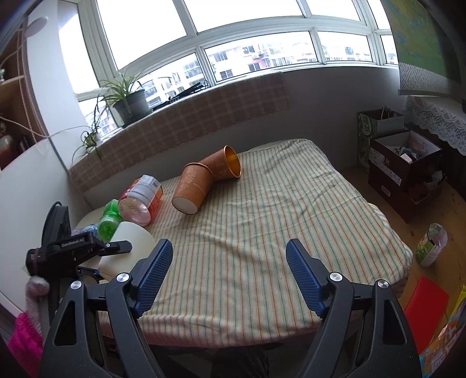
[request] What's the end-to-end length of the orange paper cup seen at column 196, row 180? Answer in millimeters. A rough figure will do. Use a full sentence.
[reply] I'd put the orange paper cup seen at column 196, row 180 at 101 mm.
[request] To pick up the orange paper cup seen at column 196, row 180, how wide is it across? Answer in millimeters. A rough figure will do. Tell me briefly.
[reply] Around 58 mm across.
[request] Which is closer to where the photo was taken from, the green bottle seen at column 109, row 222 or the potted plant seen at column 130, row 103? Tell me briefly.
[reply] I'd say the green bottle.
